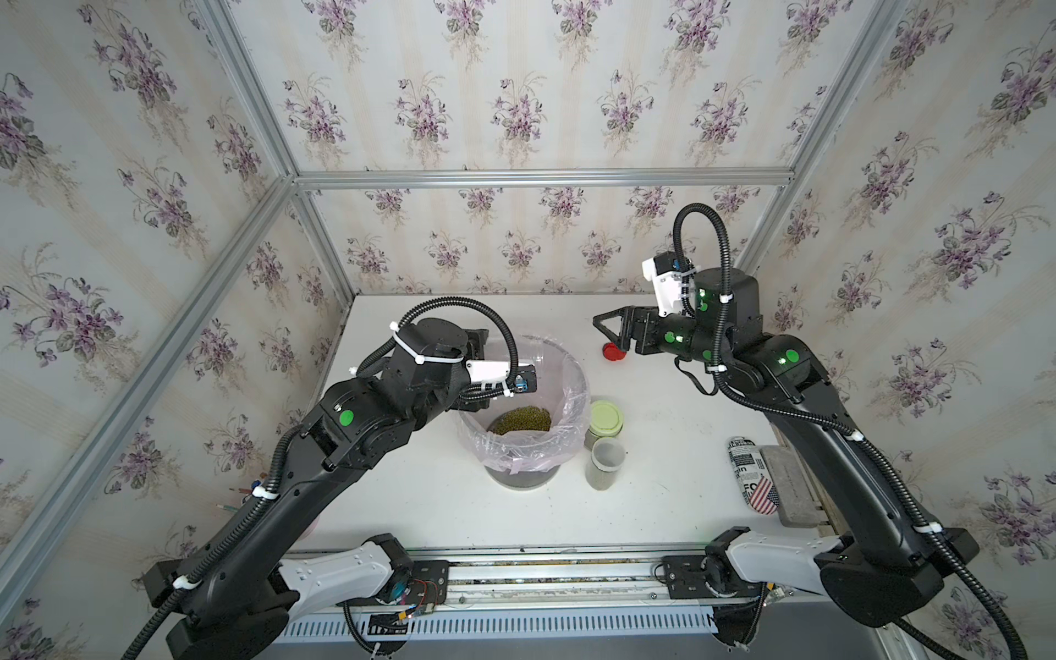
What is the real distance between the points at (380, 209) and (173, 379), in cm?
61.2
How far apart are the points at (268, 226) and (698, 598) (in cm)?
110.9
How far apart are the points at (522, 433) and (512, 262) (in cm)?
64.9
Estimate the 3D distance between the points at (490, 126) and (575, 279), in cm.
50.5
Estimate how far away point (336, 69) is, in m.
0.803
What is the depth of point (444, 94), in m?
0.857
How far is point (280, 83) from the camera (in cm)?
81.6
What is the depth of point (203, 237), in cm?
72.0
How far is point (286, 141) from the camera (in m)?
0.899
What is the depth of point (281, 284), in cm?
94.8
